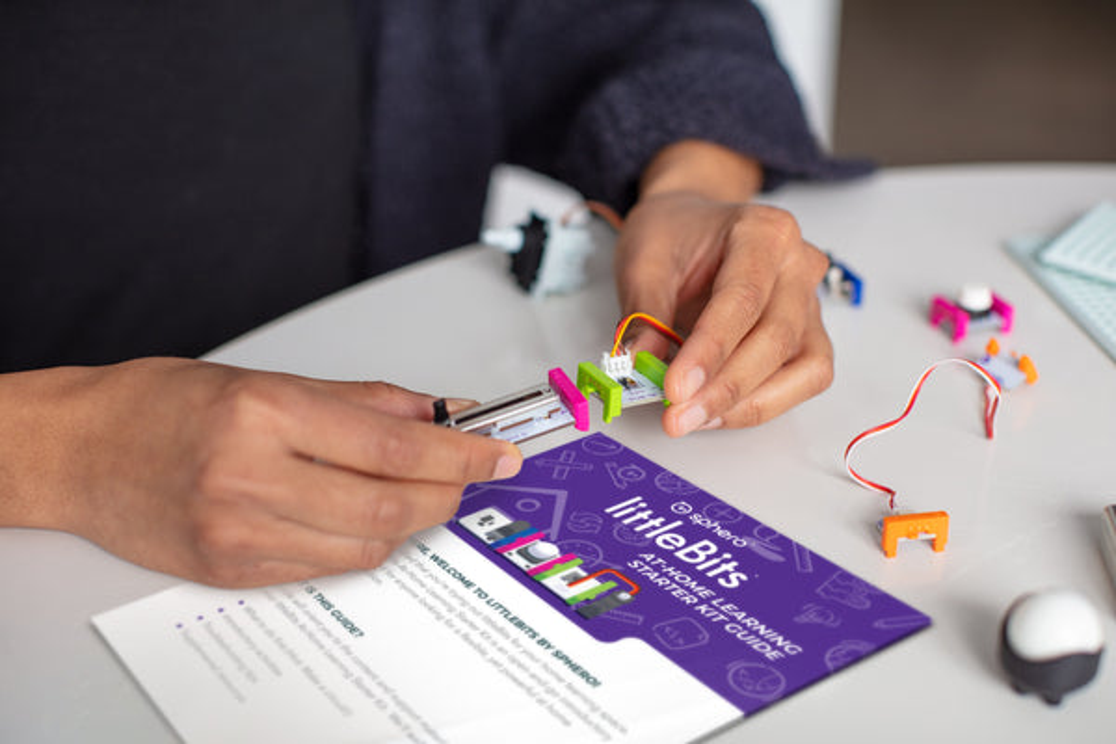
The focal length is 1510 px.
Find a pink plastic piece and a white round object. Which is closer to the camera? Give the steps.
Pink plastic piece: at (962, 317), depth ~ 74.6 cm
White round object: at (1053, 625), depth ~ 51.6 cm
Depths: 51.6 < 74.6
Closer to the camera: white round object
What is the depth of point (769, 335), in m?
0.68
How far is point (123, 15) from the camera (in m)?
0.88
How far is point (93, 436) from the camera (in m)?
0.60
